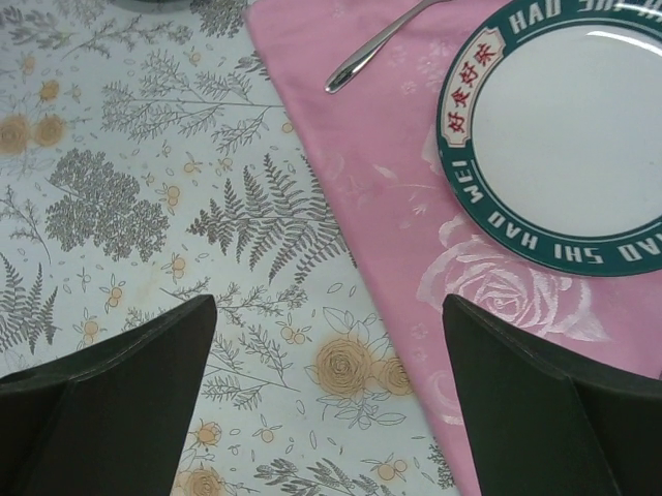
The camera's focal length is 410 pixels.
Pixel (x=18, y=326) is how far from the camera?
about 34.9 centimetres
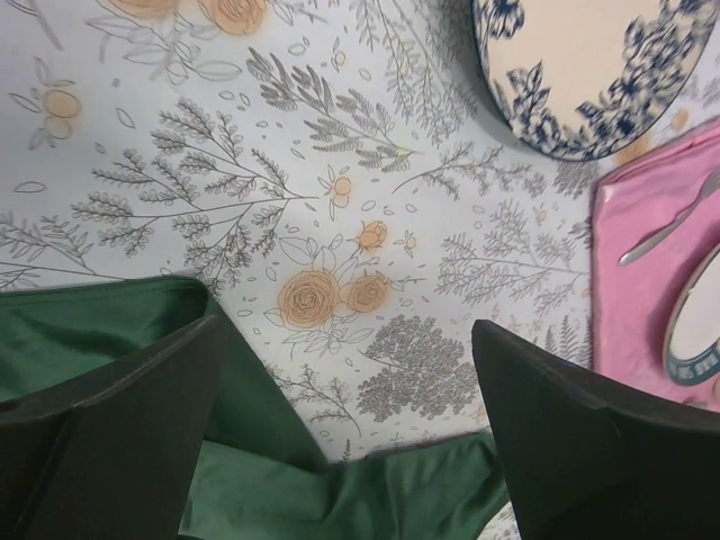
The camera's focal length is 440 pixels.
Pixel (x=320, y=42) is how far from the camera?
about 22.1 centimetres
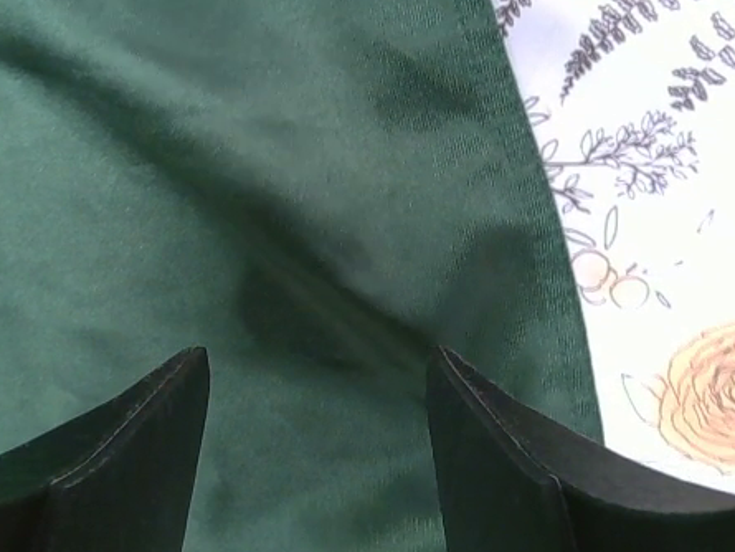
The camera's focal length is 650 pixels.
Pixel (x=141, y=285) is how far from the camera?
about 16.1 centimetres
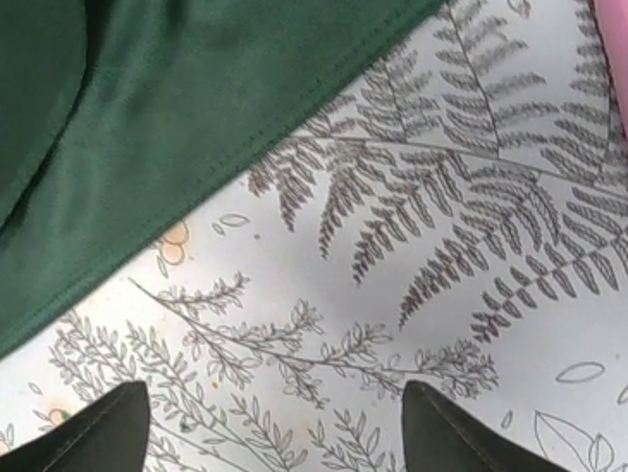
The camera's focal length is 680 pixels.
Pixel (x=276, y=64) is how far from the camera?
about 19.7 centimetres
